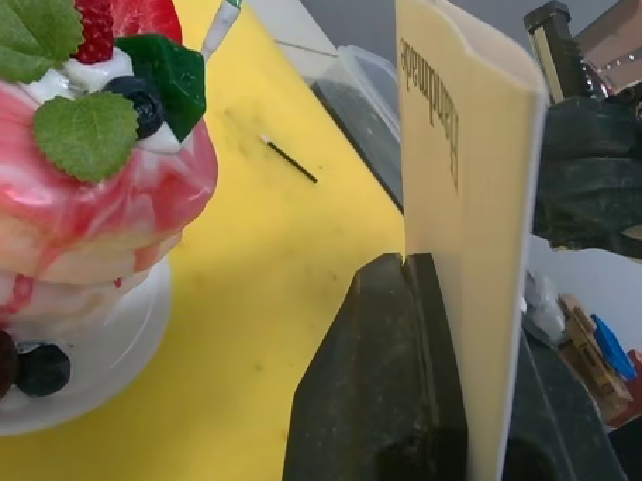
* **lens-to-pink cake seen at (49, 196) distance:** 111 millimetres
* **estimated 3D distance, the pink cake seen at (49, 196) to point (556, 366):** 95 millimetres
* **farther one between point (545, 66) and point (124, 145):** Point (545, 66)
